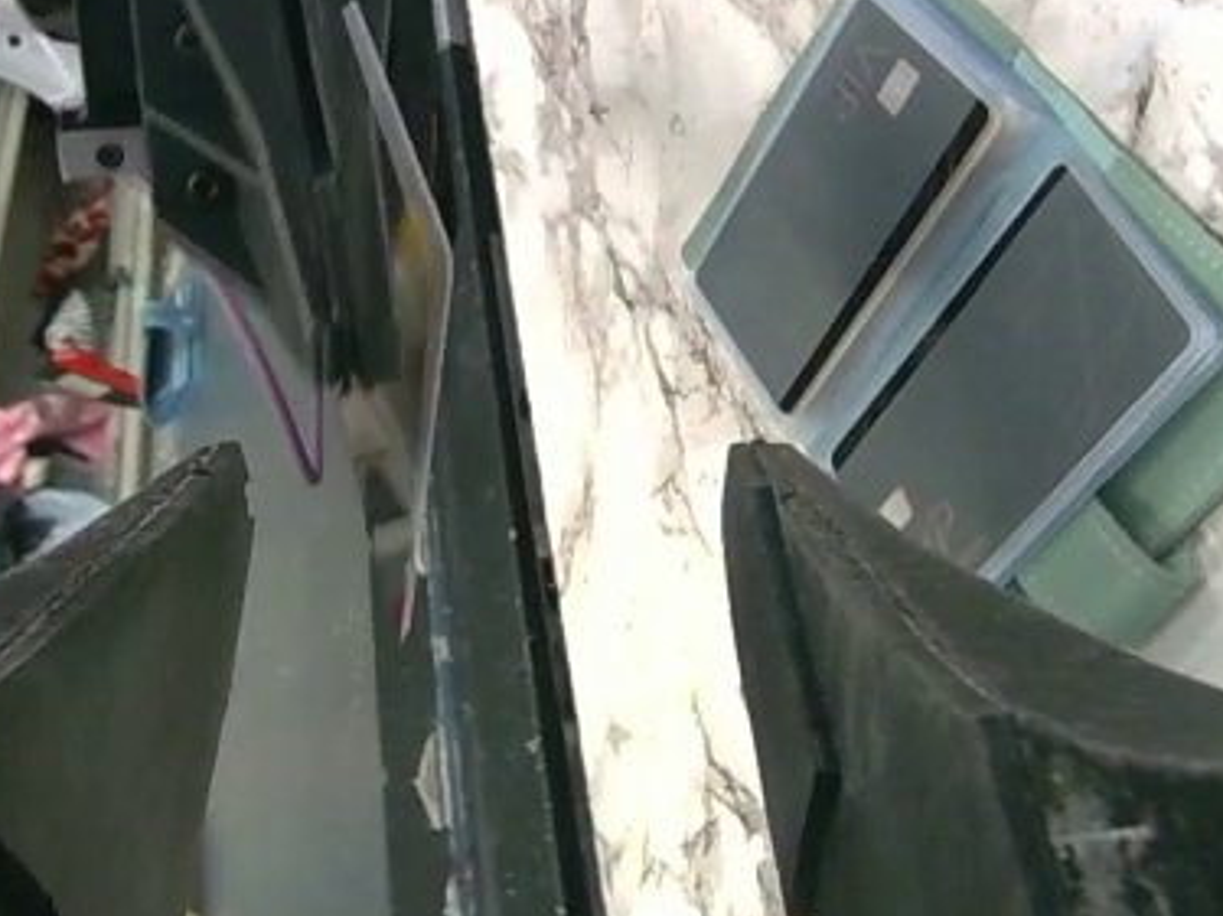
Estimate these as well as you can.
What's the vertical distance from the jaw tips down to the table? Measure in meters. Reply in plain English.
The tool tip's height over the table is 0.136 meters.
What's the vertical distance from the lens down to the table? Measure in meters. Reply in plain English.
The lens's height over the table is 0.198 meters.
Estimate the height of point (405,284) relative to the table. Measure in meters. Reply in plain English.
Relative to the table, the height of point (405,284) is 0.129 meters.
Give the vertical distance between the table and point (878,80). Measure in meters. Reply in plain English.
Point (878,80) is 0.017 meters above the table.
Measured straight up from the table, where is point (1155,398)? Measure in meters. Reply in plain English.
Relative to the table, the height of point (1155,398) is 0.015 meters.
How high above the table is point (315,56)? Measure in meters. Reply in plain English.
Measured up from the table, point (315,56) is at 0.145 meters.
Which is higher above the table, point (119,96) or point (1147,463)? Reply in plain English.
The one that's higher is point (119,96).
